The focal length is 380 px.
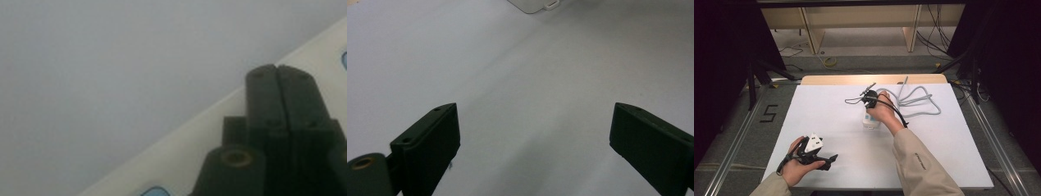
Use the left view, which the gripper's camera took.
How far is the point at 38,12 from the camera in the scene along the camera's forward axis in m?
0.15

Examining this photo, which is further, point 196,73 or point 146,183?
point 196,73

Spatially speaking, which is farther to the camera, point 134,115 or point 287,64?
point 134,115

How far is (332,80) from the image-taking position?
112 mm

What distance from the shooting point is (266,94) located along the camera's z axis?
0.09 meters

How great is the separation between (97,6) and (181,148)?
75mm

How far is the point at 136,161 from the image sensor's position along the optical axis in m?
0.11

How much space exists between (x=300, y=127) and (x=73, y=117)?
0.09 meters

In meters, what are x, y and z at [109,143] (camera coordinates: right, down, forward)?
(-0.022, 0.016, 0.142)

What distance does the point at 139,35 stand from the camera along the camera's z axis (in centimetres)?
15.1

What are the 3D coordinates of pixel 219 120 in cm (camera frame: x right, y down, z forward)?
(1.3, 0.6, 10.6)

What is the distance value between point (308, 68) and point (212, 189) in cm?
6.6

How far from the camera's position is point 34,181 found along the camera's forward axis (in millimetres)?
140

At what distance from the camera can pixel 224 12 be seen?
0.15 metres

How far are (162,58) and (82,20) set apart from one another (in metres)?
0.04

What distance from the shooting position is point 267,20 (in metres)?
0.15

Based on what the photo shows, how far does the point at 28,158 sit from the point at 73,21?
0.05 m

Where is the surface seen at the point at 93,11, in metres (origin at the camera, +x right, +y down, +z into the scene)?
(-0.031, -0.034, 0.154)

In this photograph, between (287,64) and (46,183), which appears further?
(46,183)

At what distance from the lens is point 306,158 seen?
7.5 centimetres

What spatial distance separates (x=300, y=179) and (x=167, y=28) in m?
0.09
